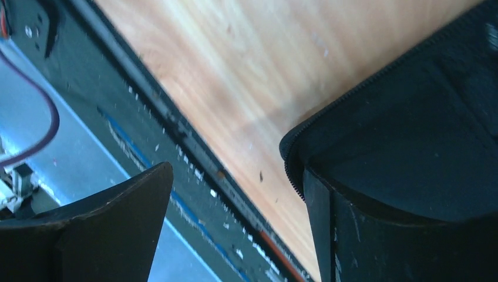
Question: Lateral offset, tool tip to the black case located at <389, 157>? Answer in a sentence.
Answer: The side-to-side move that centers the gripper on the black case located at <389, 157> is 7.9cm right.

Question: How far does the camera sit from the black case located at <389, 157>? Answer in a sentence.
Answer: From the lens, the black case located at <389, 157> is about 12.8cm away.

